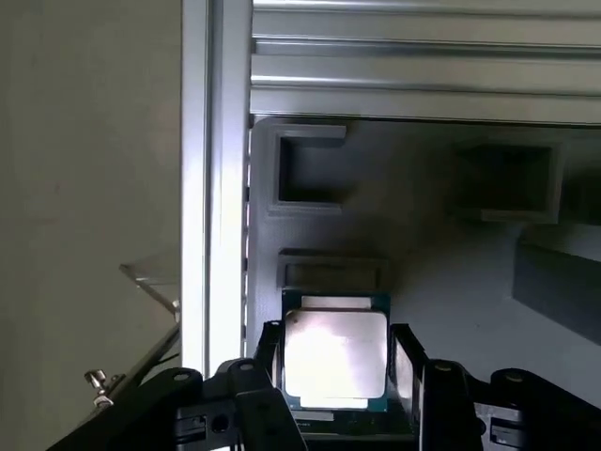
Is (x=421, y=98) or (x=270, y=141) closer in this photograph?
(x=270, y=141)

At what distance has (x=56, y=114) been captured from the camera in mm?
952

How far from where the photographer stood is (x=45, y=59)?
94.6 cm

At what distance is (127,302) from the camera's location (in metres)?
0.98

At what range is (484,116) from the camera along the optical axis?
0.19 m

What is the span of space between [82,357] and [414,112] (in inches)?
44.42

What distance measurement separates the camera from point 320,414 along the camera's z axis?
0.18 meters

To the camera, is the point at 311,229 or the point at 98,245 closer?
the point at 311,229

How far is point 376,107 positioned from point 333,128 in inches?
2.07

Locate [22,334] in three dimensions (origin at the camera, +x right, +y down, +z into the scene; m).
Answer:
(-0.773, 0.293, 1.017)

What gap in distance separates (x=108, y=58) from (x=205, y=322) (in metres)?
0.97

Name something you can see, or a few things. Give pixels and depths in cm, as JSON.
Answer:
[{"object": "grey plastic tray", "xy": [452, 282], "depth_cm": 19.5}, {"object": "cpu", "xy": [334, 360], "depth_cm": 13.9}]

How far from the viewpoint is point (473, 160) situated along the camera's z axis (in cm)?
18.9

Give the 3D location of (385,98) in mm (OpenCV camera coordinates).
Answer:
(45, -69, 195)

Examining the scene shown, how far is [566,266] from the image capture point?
0.15 metres

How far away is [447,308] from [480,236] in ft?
0.14

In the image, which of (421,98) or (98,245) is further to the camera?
(98,245)

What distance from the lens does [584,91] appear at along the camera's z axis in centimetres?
19.1
